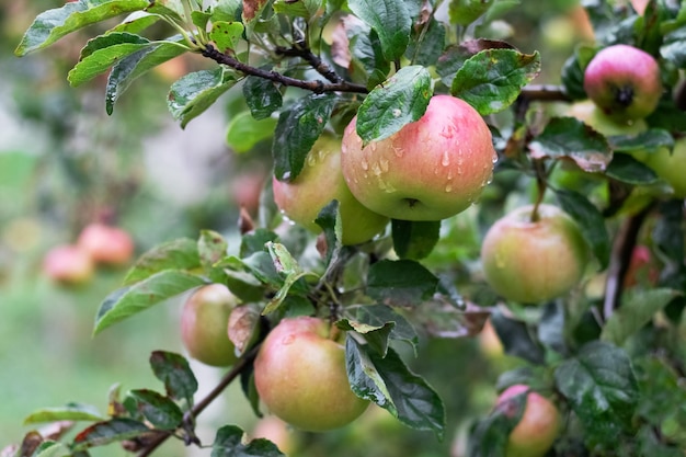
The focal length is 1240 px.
Measured from the camera, the unripe green apple at column 422, row 163 is 54.7 cm away.
The estimated distance from the dark green leaf at column 144, row 296 to the unripe green apple at column 422, row 163 is 18.6 cm.
Measured end to end, the unripe green apple at column 422, row 163 is approximately 6.7 cm.
Looking through the camera, the dark green leaf at column 144, row 296 is about 65.1 cm away.
